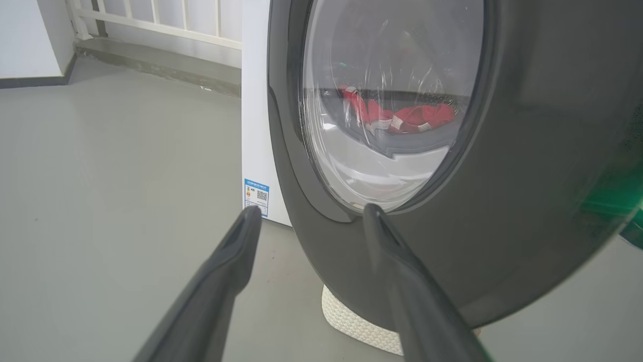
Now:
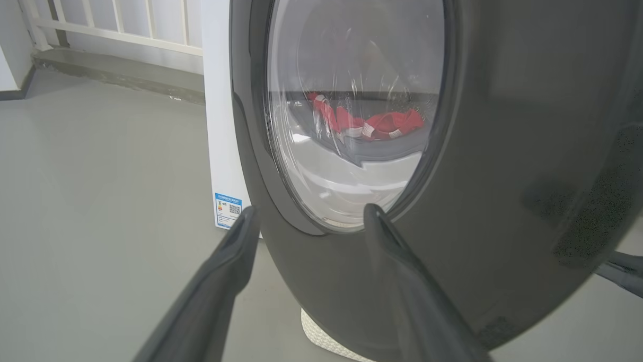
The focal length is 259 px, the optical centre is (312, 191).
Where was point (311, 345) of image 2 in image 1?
[331, 329]
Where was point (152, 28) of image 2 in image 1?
[186, 20]
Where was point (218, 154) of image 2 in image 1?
[249, 142]
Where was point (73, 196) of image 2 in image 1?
[112, 177]
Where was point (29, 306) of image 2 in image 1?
[74, 274]
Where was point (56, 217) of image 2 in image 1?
[98, 196]
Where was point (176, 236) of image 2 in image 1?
[205, 219]
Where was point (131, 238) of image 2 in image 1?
[165, 218]
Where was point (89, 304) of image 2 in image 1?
[127, 276]
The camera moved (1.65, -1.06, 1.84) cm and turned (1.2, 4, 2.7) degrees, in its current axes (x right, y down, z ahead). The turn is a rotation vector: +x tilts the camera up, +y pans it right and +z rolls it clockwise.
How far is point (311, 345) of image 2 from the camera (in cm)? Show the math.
Match in image 1: (331, 329)
Lens distortion: small
With the camera's turn undone = (331, 329) rotated by (-1.2, -4, -2.7) degrees = (320, 335)
Disparity in y = 335 - 345 = -10 px
Pixels from centre = 335 - 191 = 144 px
Depth = (focal length · move down - pixels from centre · move ahead) / disparity = (259 · (-1.06) - 144 · 1.84) / (-10) = (-274.54 - 264.96) / (-10) = -539.5 / (-10) = 54.0 cm
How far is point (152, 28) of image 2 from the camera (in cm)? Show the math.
Match in image 1: (186, 20)
Lens distortion: too large to triangulate
Depth by eye ≈ 115.7 cm
